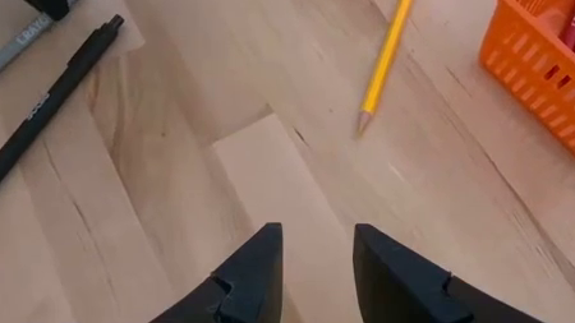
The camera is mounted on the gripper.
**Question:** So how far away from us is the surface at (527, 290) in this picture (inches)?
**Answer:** Roughly 8.1 inches.

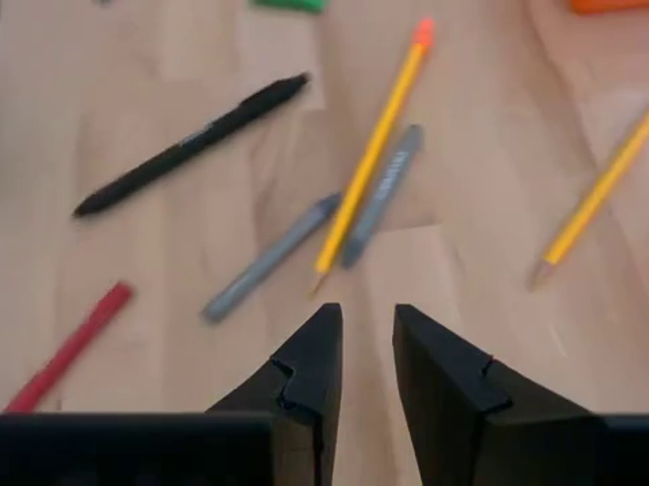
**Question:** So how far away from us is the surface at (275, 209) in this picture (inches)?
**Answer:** Roughly 8.9 inches.

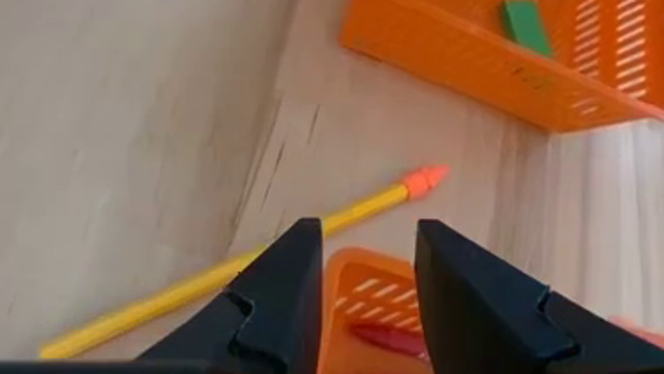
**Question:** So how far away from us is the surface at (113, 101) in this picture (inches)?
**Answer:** Roughly 8.5 inches.

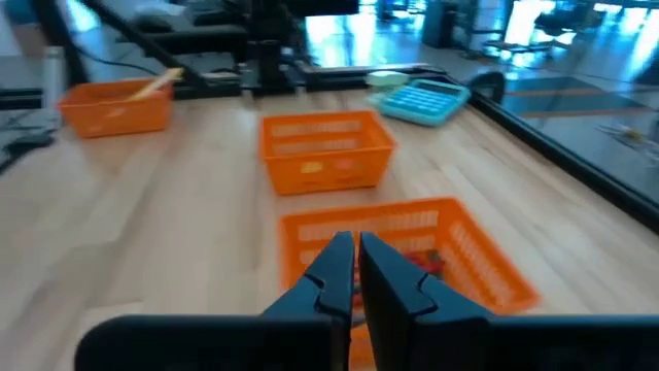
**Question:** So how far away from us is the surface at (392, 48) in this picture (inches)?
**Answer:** Roughly 156.6 inches.

